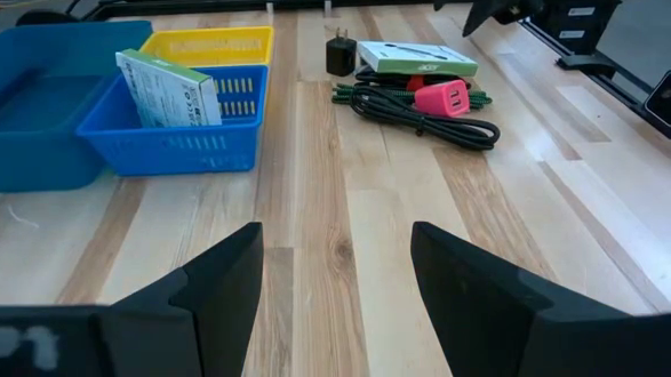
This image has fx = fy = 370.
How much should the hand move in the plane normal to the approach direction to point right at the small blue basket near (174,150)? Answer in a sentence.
It's 12.5 cm left and 3.2 cm down in the gripper's frame.
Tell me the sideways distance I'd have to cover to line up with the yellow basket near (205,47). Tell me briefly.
Close to 14.4 cm left.
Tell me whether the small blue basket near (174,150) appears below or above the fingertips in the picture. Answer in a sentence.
In the picture, the small blue basket near (174,150) is above the fingertips.
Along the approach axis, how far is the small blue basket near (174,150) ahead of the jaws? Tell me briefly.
Close to 20.6 cm.
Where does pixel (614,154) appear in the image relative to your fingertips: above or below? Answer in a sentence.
Pixel (614,154) appears above the fingertips in the image.
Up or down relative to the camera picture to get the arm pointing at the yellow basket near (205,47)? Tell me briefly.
Looks like up.
